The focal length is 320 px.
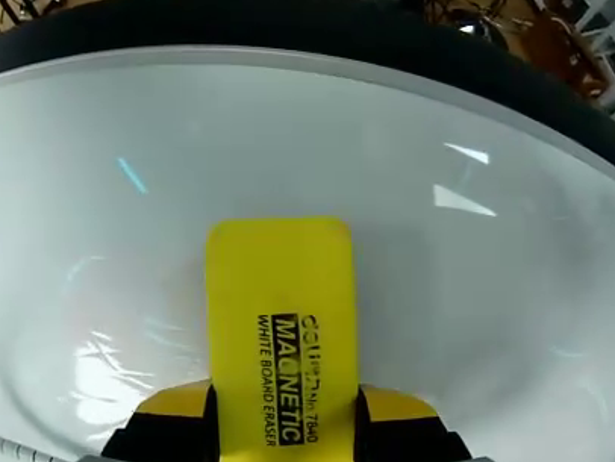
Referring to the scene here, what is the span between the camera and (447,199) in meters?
0.145

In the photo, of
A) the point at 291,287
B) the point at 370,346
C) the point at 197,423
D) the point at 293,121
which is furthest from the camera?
the point at 293,121

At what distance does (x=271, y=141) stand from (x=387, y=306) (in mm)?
90

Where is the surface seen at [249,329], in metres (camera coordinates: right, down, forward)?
(-0.017, 0.029, 0.089)

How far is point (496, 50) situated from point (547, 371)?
0.730 feet

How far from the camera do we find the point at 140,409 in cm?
6.9

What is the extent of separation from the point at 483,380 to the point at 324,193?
0.119 meters

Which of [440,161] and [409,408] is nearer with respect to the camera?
[409,408]

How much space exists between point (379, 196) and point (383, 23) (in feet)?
0.414

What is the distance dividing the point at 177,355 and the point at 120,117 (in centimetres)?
12.3

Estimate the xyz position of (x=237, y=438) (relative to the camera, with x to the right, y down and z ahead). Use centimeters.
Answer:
(-2.1, 6.3, 8.1)

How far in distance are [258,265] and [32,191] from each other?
0.142 m

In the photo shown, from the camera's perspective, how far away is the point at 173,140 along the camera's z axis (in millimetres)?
139

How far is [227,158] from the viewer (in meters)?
0.139

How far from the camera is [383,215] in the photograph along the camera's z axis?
14.0 centimetres

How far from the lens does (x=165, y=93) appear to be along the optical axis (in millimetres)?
145

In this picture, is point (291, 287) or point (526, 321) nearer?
point (291, 287)

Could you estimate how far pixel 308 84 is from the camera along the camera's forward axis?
0.153m

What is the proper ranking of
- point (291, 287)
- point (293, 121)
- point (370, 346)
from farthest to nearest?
point (293, 121)
point (370, 346)
point (291, 287)

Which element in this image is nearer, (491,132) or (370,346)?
(370,346)

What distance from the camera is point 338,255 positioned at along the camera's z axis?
0.319 feet

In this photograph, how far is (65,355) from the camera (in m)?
0.109

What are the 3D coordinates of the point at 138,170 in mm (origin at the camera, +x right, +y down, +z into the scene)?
(-79, -30, 134)
